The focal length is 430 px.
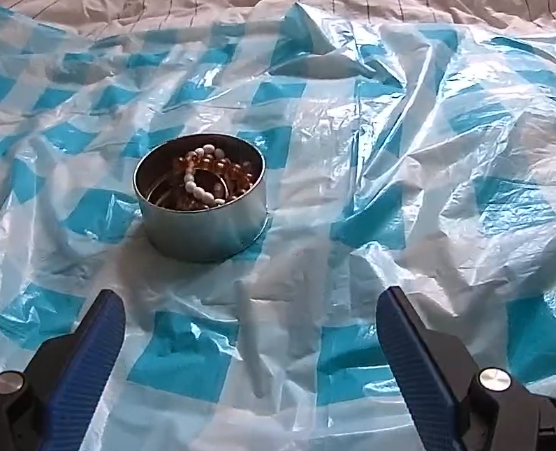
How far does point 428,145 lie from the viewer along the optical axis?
0.340 m

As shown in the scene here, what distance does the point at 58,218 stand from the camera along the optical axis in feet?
1.065

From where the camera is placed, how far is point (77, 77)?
557 mm

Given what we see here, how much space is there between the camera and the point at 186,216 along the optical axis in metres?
0.278

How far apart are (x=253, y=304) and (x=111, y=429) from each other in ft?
0.370

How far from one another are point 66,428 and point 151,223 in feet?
0.757

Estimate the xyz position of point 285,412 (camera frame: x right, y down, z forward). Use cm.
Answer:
(0.5, 10.0, 21.4)

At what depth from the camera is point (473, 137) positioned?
324 millimetres

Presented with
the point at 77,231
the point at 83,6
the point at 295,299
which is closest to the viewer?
the point at 295,299

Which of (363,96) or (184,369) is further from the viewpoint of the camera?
(363,96)

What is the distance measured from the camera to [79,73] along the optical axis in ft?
1.835

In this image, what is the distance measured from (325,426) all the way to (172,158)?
23.7 centimetres

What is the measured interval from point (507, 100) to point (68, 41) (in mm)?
666

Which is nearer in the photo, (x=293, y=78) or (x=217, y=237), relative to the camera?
(x=217, y=237)

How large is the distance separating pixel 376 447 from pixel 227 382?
93 mm

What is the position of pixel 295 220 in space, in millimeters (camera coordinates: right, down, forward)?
(13, -4, 321)

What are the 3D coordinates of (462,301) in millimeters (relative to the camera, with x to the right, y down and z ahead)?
(107, 45, 232)

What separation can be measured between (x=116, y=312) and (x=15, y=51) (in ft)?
2.228

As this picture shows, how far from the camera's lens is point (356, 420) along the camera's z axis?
0.650ft

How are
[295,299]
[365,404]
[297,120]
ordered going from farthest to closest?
[297,120], [295,299], [365,404]

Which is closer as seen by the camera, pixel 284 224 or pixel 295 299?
pixel 295 299

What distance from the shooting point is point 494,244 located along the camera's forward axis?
0.252m

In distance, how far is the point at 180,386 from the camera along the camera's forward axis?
229 millimetres
